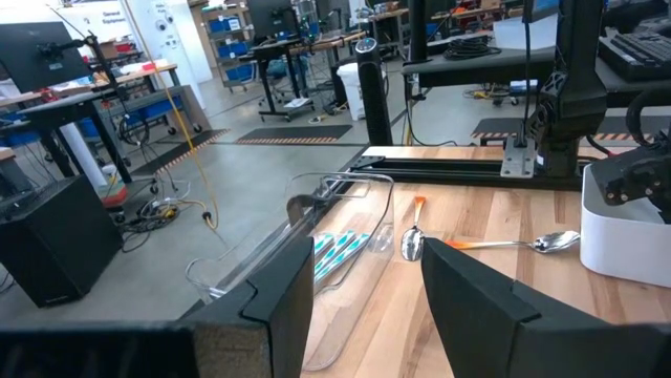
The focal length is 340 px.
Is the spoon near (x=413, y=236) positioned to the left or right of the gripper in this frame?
right
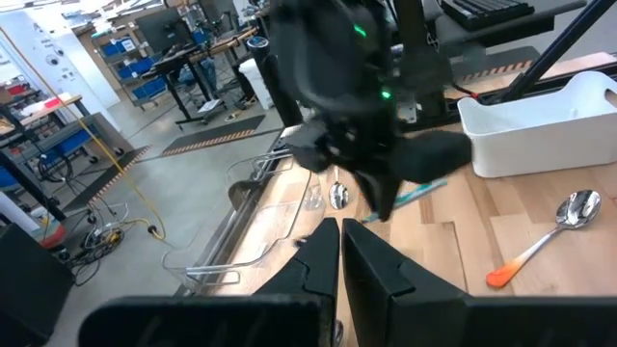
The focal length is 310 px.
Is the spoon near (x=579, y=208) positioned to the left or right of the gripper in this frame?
right
